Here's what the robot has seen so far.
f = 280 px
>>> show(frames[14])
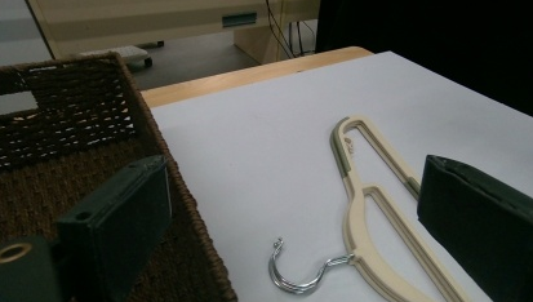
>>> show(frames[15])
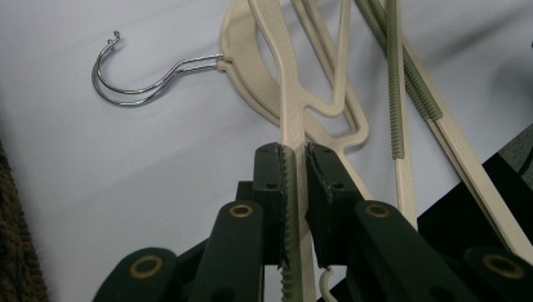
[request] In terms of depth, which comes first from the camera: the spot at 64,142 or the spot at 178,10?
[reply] The spot at 64,142.
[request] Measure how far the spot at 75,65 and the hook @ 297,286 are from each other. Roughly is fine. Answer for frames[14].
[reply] ~32 centimetres.
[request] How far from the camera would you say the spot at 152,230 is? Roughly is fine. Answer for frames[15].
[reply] ~14 centimetres.
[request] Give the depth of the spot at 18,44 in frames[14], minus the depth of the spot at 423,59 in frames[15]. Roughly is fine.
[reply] 86 centimetres.
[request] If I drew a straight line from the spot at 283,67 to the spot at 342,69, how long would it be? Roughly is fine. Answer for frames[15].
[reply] ~9 centimetres.
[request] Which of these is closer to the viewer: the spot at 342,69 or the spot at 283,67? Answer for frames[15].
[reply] The spot at 283,67.
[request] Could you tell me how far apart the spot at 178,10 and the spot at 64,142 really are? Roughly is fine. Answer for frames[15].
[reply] ~12 centimetres.
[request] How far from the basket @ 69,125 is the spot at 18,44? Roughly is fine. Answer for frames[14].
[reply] ~110 centimetres.
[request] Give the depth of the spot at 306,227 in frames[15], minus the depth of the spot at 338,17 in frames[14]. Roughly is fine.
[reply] -134 centimetres.
